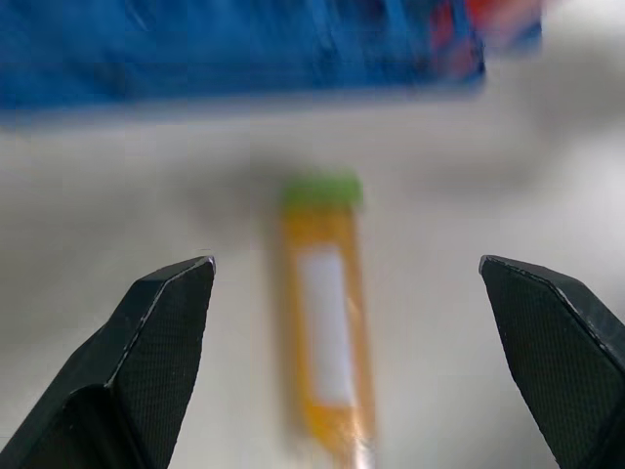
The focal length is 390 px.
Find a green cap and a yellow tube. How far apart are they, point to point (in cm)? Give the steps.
Green cap: at (335, 197), depth ≈ 17.6 cm
Yellow tube: at (335, 391), depth ≈ 16.5 cm
Gap in the image plane ≈ 8.4 cm
Depth gap = 17.6 - 16.5 = 1.1 cm
Distance = sqrt(gap in the image plane^2 + depth gap^2) = sqrt(8.4^2 + 1.1^2) = 8.5 cm
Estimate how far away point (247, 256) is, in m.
0.159
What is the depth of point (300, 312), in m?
0.164
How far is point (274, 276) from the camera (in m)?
0.162
